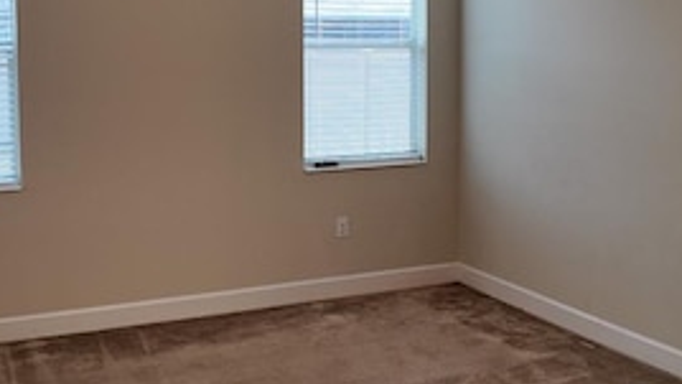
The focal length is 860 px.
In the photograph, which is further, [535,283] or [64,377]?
[535,283]

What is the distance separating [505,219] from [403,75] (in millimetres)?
1041

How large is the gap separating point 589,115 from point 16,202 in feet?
9.39

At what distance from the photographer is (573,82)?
435cm

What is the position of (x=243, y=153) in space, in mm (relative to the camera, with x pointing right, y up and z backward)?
(-537, 214, -4705)

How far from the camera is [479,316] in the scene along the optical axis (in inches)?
186

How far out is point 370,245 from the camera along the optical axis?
16.8 feet

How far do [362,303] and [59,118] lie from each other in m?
1.94

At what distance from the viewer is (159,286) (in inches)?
181

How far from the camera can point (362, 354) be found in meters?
4.15

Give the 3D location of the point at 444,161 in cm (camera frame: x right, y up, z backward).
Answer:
(63, 19, -527)

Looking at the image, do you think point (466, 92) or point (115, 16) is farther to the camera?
point (466, 92)

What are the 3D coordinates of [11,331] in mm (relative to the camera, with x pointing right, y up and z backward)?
(-1631, -684, -4316)

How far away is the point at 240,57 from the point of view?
4.60 m

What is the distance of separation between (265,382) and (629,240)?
1.80 m

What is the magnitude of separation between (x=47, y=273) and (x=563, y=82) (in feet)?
9.16

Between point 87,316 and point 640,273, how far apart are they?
8.91 feet

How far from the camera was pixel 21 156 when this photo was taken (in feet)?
13.9

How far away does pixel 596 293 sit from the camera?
433cm

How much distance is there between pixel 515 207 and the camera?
4.86 metres
